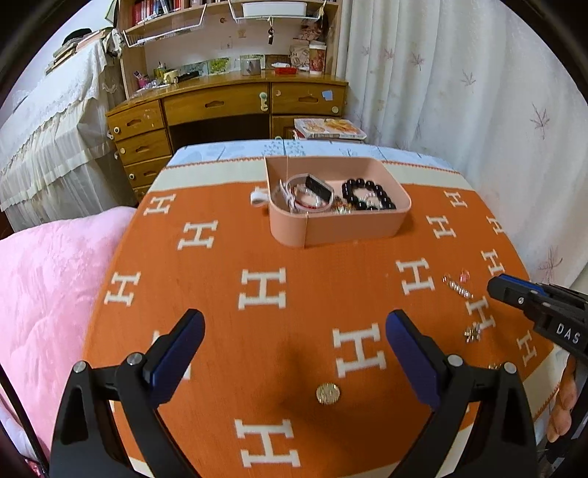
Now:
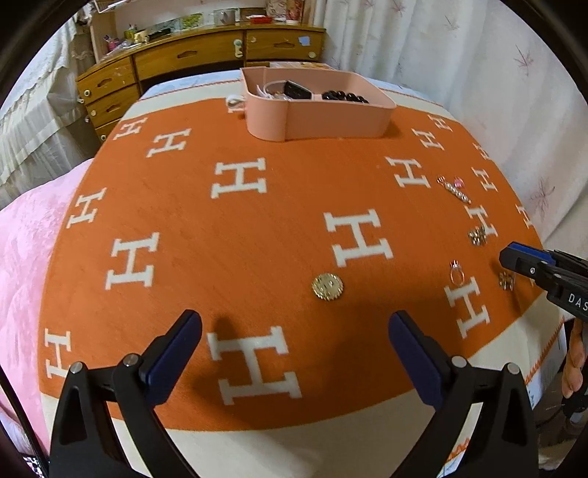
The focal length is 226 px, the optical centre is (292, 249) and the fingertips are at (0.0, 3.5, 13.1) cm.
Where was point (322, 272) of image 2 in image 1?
[324, 382]
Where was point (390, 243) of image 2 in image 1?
[385, 355]
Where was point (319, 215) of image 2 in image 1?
[328, 331]
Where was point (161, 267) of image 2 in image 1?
[197, 365]
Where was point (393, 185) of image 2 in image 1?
[399, 294]
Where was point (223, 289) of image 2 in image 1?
[248, 390]
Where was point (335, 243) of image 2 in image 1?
[338, 357]
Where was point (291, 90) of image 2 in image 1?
[312, 185]
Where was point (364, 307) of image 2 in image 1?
[357, 408]
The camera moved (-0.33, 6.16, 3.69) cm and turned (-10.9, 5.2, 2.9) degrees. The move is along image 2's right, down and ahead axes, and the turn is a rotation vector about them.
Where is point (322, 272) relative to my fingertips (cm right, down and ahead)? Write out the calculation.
In image 1: (324, 382)
Lens distortion: too large to triangulate
Estimated depth ≈ 14.9 cm
Right of the camera = (x - centre x) * depth / focal length = (322 - 292) * 14.9 / 226 = 2.0 cm
Down from the camera = (y - centre y) * depth / focal length = (272 - 249) * 14.9 / 226 = 1.5 cm
Offset = (right, down, depth) - fingertips = (2.0, 1.5, 14.9) - (0.0, 3.5, 13.1) = (2.0, -2.0, 1.8) cm
Between the fingers? no
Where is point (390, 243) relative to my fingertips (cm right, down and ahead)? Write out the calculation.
In image 1: (385, 355)
Lens distortion: too large to triangulate
Estimated depth ≈ 16.5 cm
Right of the camera ≈ 7.6 cm
Down from the camera ≈ -0.4 cm
Offset = (right, down, depth) - fingertips = (7.6, -0.4, 16.5) - (0.0, 3.5, 13.1) = (7.6, -3.9, 3.4) cm
Between the fingers? no
